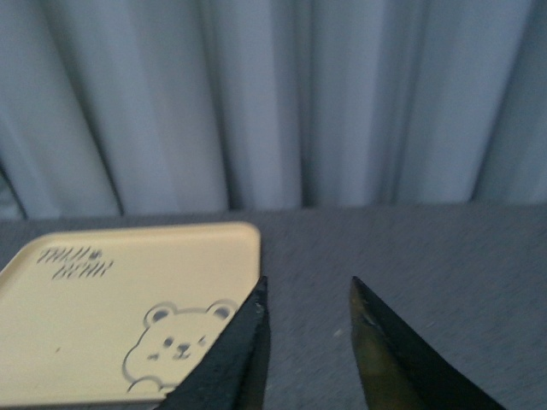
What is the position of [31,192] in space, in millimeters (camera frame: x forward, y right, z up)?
(496, -357, 24)

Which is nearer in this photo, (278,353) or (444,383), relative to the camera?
(444,383)

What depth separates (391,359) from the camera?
0.224 feet

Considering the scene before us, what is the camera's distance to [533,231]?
474 mm

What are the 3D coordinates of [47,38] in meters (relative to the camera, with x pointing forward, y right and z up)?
(0.378, -0.254, 0.192)

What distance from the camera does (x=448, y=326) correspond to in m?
0.348

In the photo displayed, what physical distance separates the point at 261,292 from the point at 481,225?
50.7 cm

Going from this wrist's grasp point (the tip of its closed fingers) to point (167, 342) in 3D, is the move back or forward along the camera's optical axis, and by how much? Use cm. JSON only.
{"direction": "forward", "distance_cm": 25.0}

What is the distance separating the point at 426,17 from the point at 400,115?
118mm

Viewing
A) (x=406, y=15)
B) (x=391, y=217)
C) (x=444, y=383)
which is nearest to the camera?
(x=444, y=383)

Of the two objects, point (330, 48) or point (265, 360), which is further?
point (330, 48)

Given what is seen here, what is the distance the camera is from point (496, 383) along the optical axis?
296 mm

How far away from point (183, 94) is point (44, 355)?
32.1 cm

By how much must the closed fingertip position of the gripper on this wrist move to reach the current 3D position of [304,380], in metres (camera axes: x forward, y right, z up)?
(0.208, 0.020, -0.134)

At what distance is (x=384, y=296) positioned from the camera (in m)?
0.387

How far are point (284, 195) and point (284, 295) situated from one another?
0.495 feet

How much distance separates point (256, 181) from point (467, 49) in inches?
12.00

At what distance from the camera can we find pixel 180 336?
1.162 feet

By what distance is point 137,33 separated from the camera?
1.191 feet

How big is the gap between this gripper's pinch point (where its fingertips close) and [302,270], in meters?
0.339

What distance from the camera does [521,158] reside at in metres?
0.472

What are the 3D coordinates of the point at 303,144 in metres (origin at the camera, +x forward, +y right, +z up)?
(0.486, 0.042, 0.092)

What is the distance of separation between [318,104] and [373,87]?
0.074 meters

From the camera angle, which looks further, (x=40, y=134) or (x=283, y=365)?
(x=40, y=134)

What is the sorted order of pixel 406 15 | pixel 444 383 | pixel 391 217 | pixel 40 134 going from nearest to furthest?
1. pixel 444 383
2. pixel 406 15
3. pixel 40 134
4. pixel 391 217

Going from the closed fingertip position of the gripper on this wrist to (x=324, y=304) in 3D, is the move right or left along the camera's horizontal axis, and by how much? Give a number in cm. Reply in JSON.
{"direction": "right", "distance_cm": 4.9}

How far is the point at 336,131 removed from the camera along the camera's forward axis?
46.2cm
